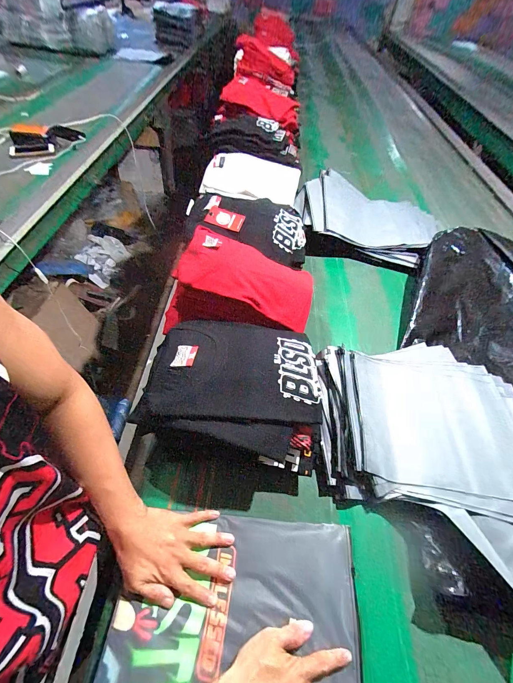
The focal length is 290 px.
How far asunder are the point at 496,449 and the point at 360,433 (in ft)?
0.97

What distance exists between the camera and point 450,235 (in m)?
0.95

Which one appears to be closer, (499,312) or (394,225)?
(499,312)

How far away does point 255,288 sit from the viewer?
0.60 meters

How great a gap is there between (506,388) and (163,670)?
2.809 ft

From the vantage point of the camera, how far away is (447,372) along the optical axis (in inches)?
27.68

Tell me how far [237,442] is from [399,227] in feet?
3.98

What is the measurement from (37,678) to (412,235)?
1.59 metres

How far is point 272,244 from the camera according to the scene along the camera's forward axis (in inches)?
29.99

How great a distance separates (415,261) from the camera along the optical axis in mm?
987

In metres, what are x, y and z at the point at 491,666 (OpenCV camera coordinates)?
(0.327, 0.455, 0.394)

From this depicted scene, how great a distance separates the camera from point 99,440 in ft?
1.28

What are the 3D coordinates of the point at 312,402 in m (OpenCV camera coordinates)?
(0.091, 0.102, 0.478)

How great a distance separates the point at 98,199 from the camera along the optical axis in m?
2.37

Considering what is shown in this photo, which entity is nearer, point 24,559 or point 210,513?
point 24,559

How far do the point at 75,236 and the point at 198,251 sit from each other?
183.1 cm

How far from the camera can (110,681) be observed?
0.33 meters

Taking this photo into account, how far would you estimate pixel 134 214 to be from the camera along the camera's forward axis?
2364mm

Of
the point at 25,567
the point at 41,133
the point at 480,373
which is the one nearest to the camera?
the point at 25,567

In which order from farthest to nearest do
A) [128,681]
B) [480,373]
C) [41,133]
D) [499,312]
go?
[41,133] → [499,312] → [480,373] → [128,681]

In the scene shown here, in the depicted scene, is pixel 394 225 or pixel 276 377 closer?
pixel 276 377

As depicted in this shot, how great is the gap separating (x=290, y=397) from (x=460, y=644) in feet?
1.38

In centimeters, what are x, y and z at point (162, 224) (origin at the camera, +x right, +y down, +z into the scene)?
(-75.0, -92.3, 232.1)
